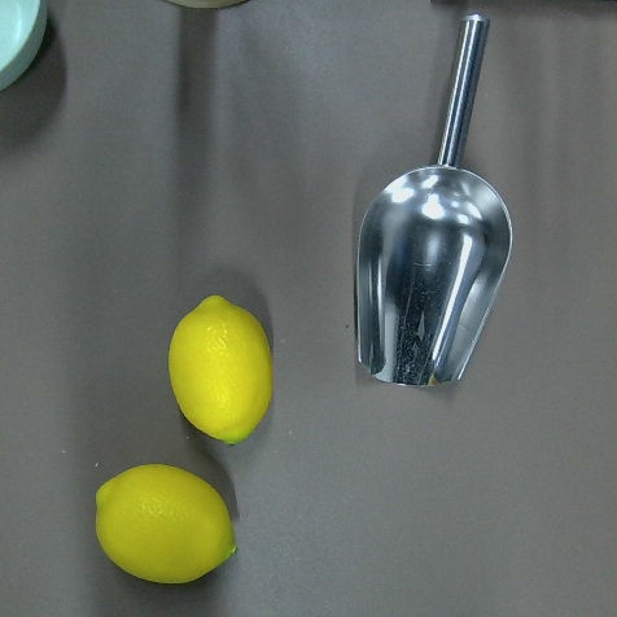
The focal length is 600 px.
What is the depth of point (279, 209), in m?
0.418
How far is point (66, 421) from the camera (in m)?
0.412
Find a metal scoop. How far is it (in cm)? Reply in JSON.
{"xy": [434, 240], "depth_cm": 38.4}
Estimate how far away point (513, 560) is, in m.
0.419
